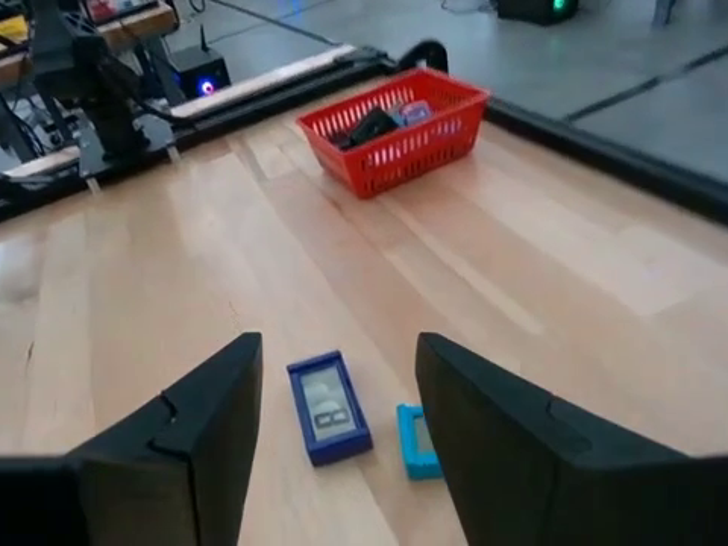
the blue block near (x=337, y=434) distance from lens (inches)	10.4
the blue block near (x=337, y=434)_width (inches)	1.3
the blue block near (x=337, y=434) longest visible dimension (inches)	2.5
